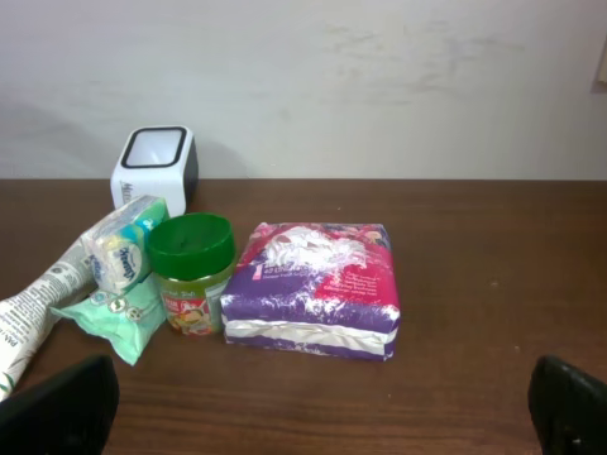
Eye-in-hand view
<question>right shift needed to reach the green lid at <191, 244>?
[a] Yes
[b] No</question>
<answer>[b] No</answer>
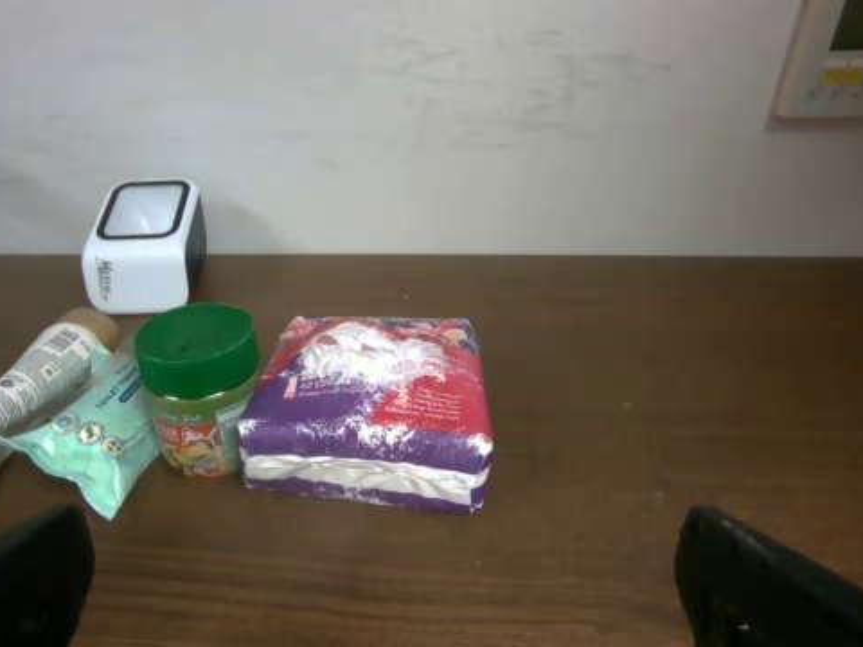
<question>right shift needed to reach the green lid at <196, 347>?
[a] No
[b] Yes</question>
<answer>[a] No</answer>
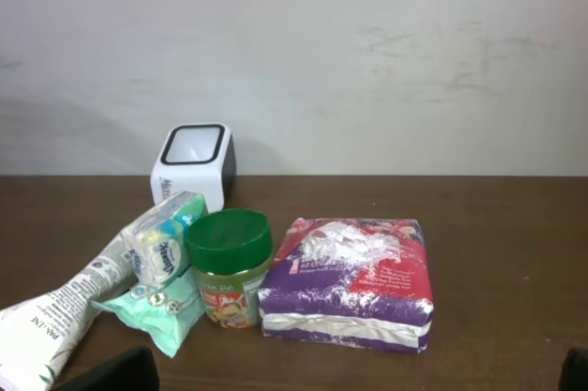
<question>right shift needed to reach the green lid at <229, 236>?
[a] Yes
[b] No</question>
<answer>[b] No</answer>
